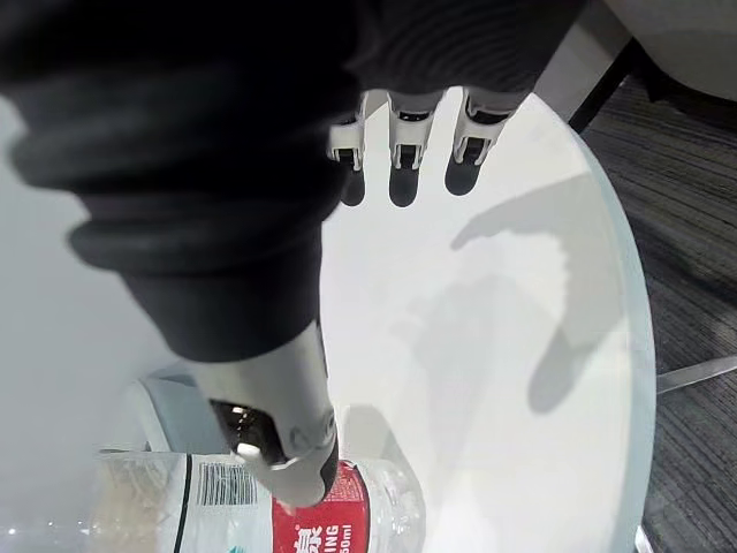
How far away from the viewer does the point at column 437, row 303 sit?
A. 23.2 cm B. 45.3 cm
A.
How much distance lies between the point at column 727, row 386 and the point at column 288, row 494, point to point?
A. 239.2 cm B. 131.7 cm C. 434.2 cm D. 72.6 cm
D.
Give me the depth of the point at column 265, row 411.
A. 7.0 cm B. 12.1 cm
A.
